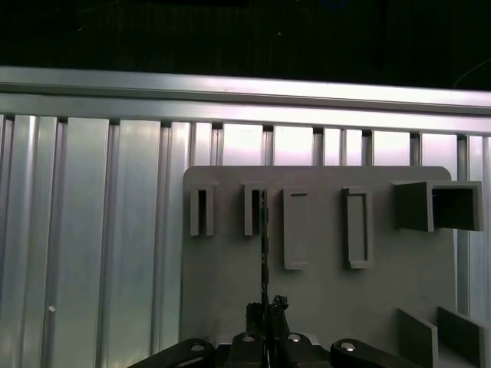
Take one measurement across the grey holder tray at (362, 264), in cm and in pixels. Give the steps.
True span: about 20.6 cm
Edge pixels: (183, 265), (454, 266)
Span in the image = sqrt((454 - 183)^2 + (266 - 265)^2) = 271 px
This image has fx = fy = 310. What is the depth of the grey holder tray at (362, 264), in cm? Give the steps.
Distance from the camera = focal length * true span / span in the image = 310 * 20.6 / 271 = 23.6 cm
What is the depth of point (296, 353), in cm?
10.0
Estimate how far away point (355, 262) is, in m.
0.218
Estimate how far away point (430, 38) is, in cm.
109.4
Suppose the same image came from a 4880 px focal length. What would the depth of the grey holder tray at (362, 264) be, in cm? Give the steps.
Distance from the camera = focal length * true span / span in the image = 4880 * 20.6 / 271 = 371.0 cm
